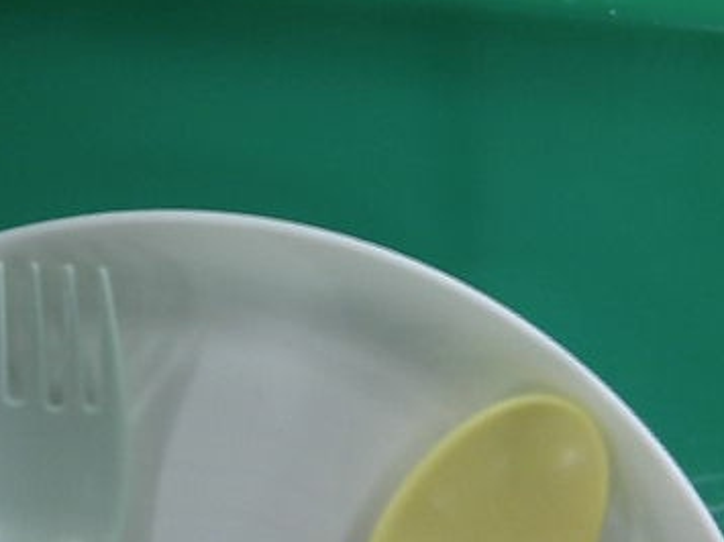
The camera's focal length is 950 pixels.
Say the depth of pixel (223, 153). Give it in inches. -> It's 6 inches away.
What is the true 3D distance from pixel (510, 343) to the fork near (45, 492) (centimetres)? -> 8 centimetres
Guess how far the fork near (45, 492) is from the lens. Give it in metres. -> Maybe 0.15 metres.
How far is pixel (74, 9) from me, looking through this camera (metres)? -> I'd say 0.16 metres.
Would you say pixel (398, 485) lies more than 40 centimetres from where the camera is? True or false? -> False.
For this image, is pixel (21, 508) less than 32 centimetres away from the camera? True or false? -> True.
